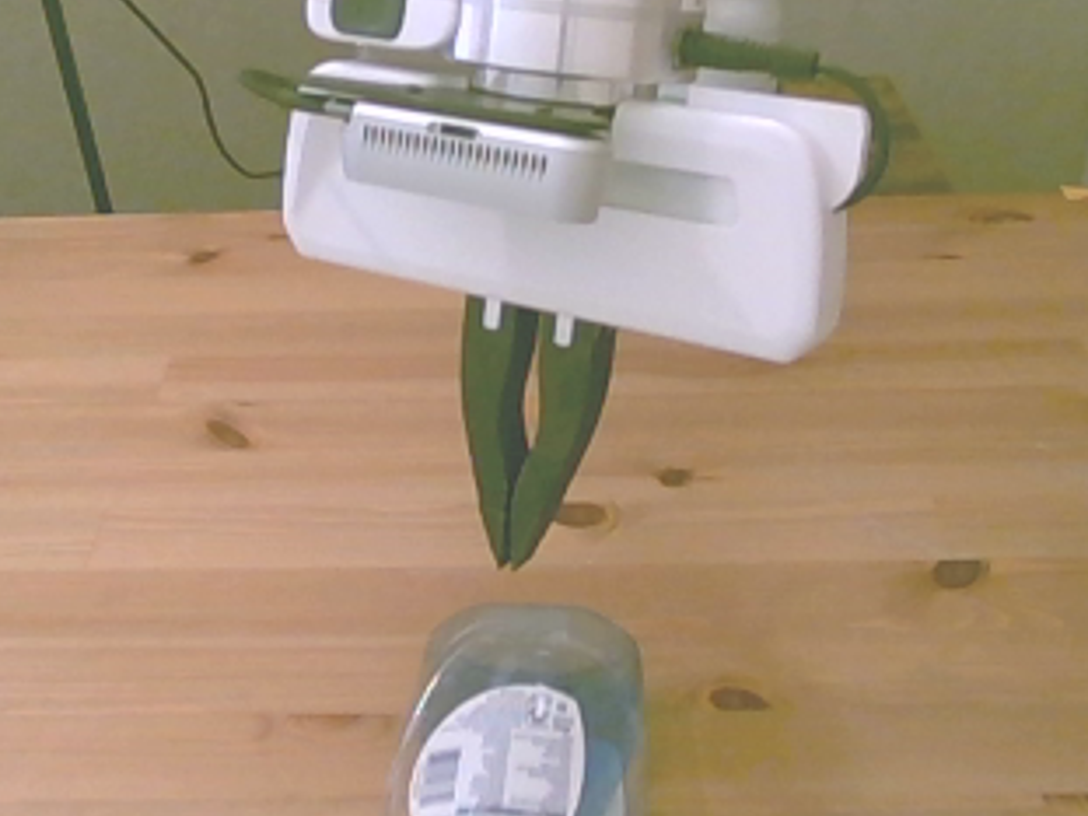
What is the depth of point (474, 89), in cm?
46.2
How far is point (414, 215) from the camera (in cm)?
47.3
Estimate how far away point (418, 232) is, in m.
0.474
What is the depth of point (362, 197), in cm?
48.2
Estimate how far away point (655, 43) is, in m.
0.421
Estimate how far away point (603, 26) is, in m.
0.412
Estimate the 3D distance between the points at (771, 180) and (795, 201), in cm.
1.0
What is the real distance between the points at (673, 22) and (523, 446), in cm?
15.3
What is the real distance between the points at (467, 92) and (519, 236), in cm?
5.0
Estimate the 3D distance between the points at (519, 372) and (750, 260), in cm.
9.6
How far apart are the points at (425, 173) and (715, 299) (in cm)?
11.1
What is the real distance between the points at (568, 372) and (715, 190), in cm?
8.3
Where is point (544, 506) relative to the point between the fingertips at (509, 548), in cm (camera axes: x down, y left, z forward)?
-1.6, -1.3, -0.7
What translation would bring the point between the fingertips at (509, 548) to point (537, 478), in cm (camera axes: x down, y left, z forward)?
-2.8, -1.0, -2.4
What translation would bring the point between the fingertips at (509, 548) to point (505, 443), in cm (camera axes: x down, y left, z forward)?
-4.0, 0.1, -2.0
